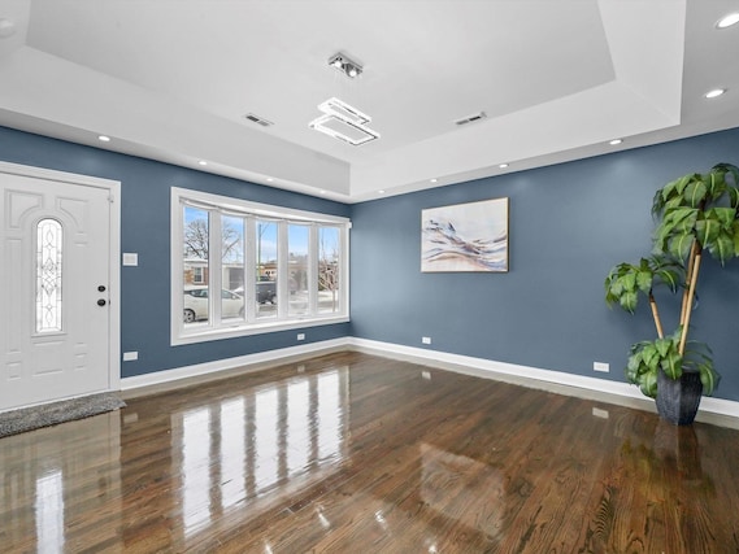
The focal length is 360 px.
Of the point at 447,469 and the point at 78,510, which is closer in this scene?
the point at 78,510

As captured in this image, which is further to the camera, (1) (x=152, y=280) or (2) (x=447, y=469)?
(1) (x=152, y=280)

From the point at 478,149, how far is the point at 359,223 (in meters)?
2.63

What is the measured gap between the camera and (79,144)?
365 cm

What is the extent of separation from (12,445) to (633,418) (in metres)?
5.15

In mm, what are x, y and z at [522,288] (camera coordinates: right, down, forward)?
(1964, 151, 4765)

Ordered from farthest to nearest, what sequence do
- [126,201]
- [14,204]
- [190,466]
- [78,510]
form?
[126,201], [14,204], [190,466], [78,510]

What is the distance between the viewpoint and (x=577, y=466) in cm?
255

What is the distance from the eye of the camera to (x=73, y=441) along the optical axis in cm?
273

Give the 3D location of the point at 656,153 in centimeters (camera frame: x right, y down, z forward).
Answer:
(296, -128, 389)

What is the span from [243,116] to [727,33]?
397cm

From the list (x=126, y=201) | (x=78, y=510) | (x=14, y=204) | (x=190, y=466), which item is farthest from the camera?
(x=126, y=201)

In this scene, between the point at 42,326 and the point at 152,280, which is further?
the point at 152,280

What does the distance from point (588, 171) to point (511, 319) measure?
1976 mm

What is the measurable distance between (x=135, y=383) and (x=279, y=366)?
1740mm

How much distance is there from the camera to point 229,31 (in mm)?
2619

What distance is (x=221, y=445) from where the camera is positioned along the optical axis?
107 inches

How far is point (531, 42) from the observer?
2856 mm

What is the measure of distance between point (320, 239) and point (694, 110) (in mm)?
4984

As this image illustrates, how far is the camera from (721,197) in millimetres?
3472

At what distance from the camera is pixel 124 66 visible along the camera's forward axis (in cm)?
305

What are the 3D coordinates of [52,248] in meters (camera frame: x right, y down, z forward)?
(-3.20, -0.29, 3.51)

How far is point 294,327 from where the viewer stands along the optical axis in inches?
227
